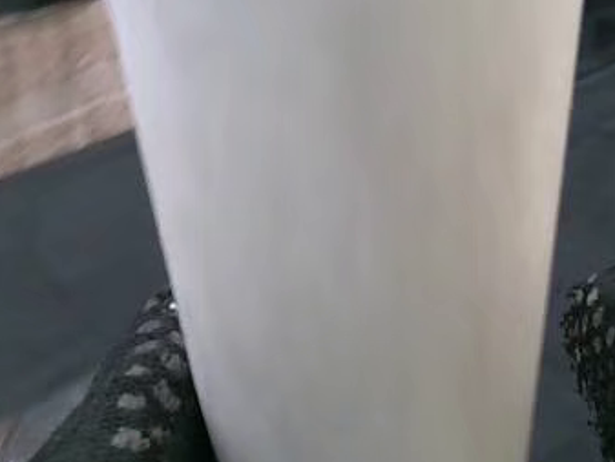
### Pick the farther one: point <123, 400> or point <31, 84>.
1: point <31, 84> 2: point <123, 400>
1

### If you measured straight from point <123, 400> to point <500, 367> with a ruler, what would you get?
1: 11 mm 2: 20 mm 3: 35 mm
3

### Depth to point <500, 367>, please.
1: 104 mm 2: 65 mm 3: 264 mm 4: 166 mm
2

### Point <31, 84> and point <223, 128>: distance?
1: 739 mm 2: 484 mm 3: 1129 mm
1

